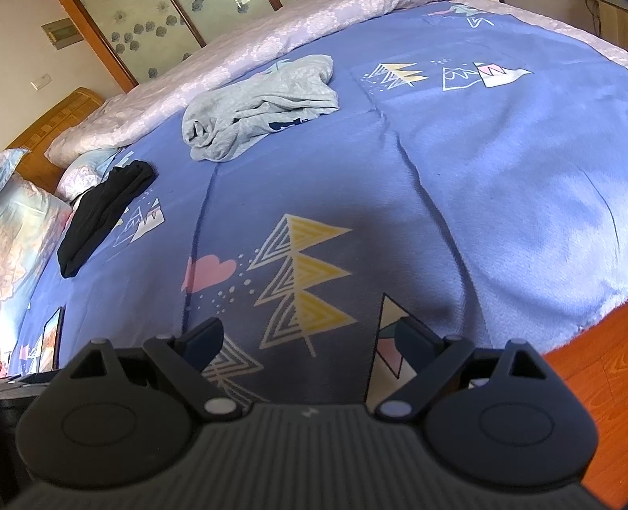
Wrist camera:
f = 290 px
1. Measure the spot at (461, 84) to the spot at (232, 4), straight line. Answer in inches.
Close to 80.9 in.
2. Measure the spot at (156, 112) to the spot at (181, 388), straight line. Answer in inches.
Close to 42.6 in.
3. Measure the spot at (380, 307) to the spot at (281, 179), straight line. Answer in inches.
Close to 7.8 in.
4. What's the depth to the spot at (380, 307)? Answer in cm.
It's about 17.9 cm away.
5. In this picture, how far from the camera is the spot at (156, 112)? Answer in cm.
The camera is 84.7 cm from the spot at (156, 112).
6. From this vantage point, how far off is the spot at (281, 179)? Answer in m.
0.320 m or so.
